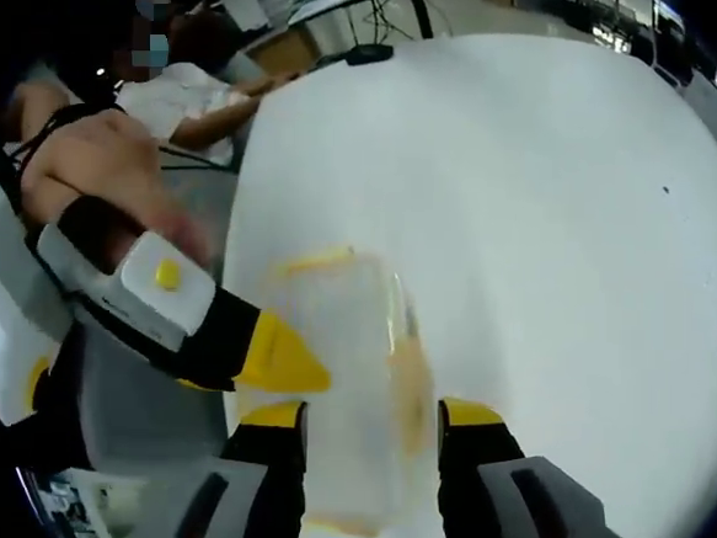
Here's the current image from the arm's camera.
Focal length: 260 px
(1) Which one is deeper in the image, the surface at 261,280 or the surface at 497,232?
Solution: The surface at 261,280
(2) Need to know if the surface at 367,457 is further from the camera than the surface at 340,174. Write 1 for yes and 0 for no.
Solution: 0
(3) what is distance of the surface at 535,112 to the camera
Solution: 23.7 centimetres
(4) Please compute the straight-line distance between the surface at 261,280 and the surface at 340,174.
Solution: 14.9 centimetres
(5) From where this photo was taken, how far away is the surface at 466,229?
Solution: 21.5 centimetres
